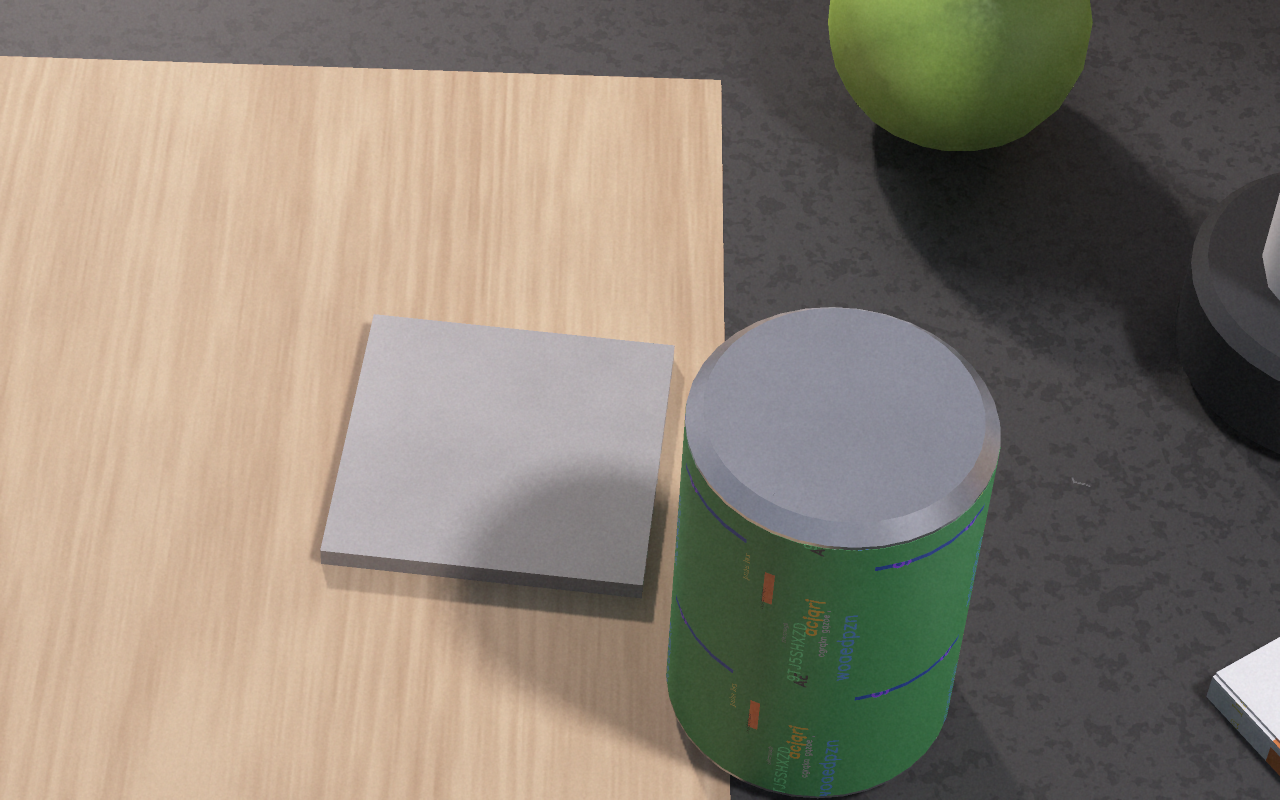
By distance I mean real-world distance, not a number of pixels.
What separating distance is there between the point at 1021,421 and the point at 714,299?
97 millimetres

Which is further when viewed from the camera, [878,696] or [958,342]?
[958,342]

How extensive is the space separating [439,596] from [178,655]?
0.070 meters

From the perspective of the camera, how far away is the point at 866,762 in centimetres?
73.7

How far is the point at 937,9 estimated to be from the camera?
0.855 metres

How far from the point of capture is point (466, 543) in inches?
31.21

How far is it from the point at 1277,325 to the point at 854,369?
0.565 ft

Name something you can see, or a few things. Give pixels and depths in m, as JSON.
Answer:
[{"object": "tile", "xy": [502, 456], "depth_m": 0.813}]

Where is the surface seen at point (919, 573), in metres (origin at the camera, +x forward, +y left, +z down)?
(0.683, -0.064, 0.040)

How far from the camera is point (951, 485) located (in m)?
0.677

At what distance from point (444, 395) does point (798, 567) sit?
0.180 metres

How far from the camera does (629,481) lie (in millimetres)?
809

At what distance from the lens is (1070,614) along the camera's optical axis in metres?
0.792

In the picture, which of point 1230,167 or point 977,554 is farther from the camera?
point 1230,167

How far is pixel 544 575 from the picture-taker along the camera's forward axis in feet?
2.582

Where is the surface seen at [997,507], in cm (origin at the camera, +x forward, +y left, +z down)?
(81.6, -9.8, 3.0)

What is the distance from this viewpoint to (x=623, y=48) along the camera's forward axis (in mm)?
933

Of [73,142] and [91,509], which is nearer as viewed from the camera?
[91,509]
